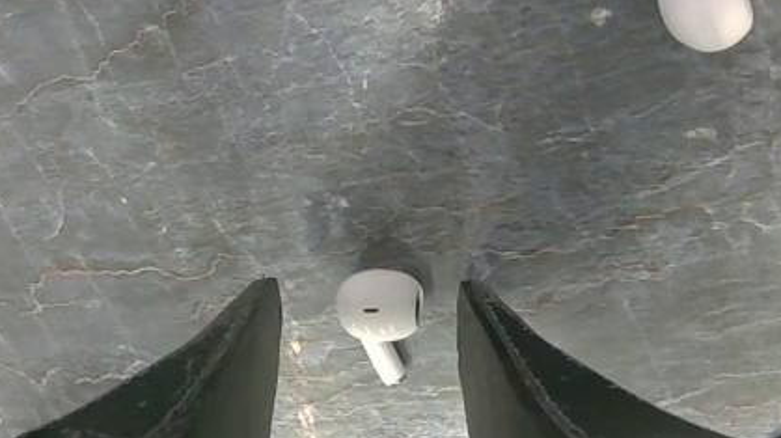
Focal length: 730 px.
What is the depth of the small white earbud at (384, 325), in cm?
15.2
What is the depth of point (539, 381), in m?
0.092
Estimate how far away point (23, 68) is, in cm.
16.7
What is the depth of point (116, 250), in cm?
18.5
